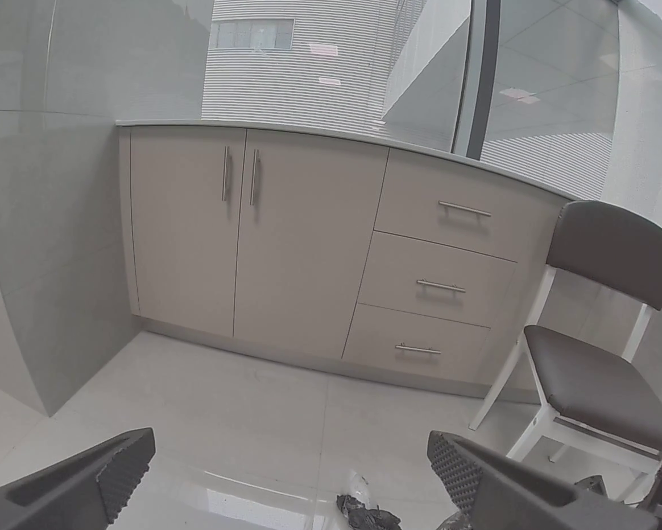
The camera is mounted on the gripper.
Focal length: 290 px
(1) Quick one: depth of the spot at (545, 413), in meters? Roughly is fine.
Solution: 0.45 meters.
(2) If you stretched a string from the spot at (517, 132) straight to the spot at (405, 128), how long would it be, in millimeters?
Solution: 492 millimeters.
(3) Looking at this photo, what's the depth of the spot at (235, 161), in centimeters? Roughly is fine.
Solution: 76 centimeters.
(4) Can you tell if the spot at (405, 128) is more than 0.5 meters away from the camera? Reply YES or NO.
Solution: YES.
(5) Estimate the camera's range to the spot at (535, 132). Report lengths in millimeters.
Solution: 1130 millimeters.
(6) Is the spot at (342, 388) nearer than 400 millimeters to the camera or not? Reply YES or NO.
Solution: NO.
